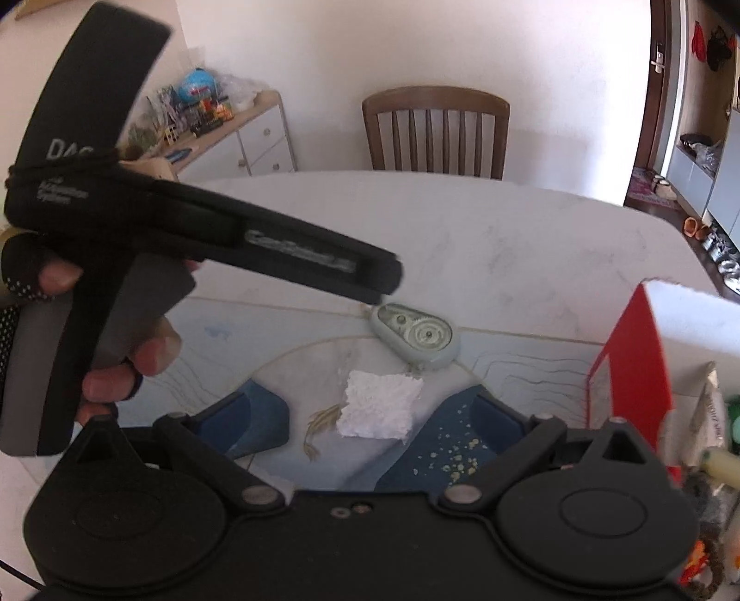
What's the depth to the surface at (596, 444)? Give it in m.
0.067 meters
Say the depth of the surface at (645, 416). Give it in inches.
5.1 inches
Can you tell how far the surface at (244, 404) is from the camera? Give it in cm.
11.5 centimeters
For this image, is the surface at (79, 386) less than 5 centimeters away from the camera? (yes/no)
no
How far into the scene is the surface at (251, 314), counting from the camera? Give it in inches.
13.2 inches
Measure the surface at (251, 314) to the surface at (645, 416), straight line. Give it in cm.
33.7 centimeters
